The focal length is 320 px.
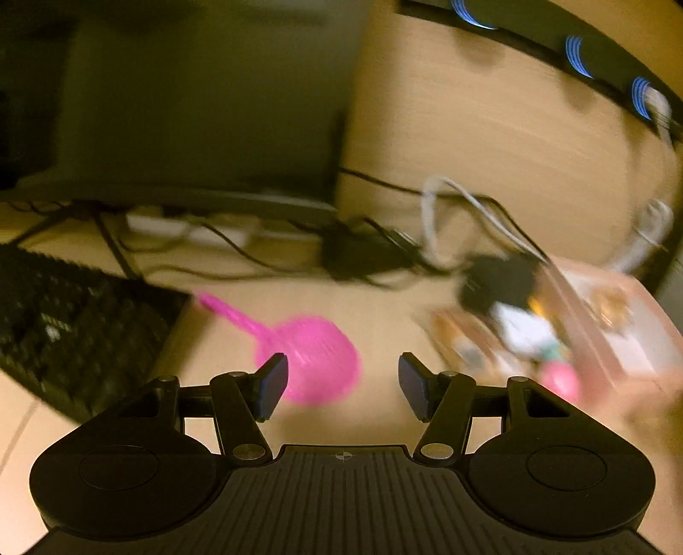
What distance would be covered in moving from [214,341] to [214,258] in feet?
0.412

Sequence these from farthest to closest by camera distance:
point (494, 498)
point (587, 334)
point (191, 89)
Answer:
point (587, 334) → point (191, 89) → point (494, 498)

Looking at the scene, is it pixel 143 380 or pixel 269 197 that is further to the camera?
pixel 269 197

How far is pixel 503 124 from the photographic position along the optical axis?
0.324 meters

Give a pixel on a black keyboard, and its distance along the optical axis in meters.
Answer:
(73, 325), 0.179 meters

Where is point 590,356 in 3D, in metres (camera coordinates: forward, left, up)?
(0.239, -0.240, -0.072)

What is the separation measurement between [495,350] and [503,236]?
9.05 inches

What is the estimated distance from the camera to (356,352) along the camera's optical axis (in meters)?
0.269

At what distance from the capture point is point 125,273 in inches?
11.49

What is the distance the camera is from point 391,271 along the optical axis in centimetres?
36.6

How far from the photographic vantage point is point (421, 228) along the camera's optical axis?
1.348ft

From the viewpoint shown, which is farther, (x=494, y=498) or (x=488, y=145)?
(x=488, y=145)

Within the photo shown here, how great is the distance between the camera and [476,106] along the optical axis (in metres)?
0.317

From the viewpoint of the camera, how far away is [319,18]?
17.5 cm

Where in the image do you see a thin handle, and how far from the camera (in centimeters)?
[234, 315], 28.0 centimeters

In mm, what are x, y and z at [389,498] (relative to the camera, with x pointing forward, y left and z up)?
(48, -8, -39)

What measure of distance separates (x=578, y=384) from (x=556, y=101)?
1.099ft

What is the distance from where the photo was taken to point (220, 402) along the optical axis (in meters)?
0.081

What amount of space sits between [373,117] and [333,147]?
149 millimetres
